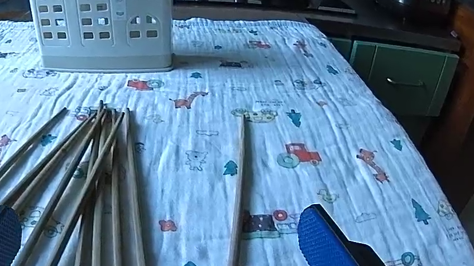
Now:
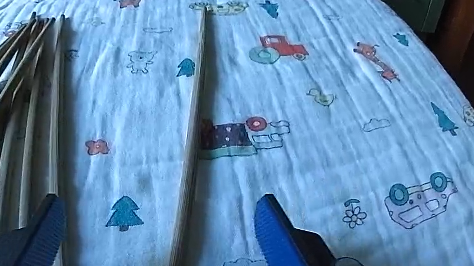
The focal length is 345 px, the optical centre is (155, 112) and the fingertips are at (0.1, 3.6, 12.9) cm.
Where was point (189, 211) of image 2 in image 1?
out of view
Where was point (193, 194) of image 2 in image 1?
[237, 262]
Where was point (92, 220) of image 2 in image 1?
out of view
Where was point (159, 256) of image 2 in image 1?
out of view
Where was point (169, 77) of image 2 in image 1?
[218, 175]
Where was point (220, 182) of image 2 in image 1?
[254, 255]
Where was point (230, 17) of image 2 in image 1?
[263, 124]
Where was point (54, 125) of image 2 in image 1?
[135, 207]
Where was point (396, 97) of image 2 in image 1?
[384, 195]
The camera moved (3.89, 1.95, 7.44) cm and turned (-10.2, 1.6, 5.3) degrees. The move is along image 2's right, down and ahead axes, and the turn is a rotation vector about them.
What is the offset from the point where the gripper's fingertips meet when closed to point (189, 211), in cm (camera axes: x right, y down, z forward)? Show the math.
Match in image 1: out of view, so can't triangulate
Estimated depth ≈ 14.7 cm
Right of the camera ≈ 1.5 cm
Down from the camera ≈ 4.4 cm
Offset = (right, down, depth) - fingertips = (1.5, 4.4, 14.7) - (0.1, 3.6, 12.9) = (1.4, 0.8, 1.8) cm
Between the fingers? no
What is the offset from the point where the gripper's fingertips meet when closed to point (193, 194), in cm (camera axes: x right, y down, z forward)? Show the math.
Match in image 1: (237, 262)
Lens distortion: too large to triangulate
Estimated depth ≈ 15.5 cm
Right of the camera = (x - centre x) × depth / focal length = (193 - 155) × 15.5 / 345 = 1.7 cm
Down from the camera = (y - centre y) × depth / focal length = (194 - 112) × 15.5 / 345 = 3.7 cm
Offset = (right, down, depth) - fingertips = (1.7, 3.7, 15.5) - (0.1, 3.6, 12.9) = (1.6, 0.1, 2.6) cm
Between the fingers? no
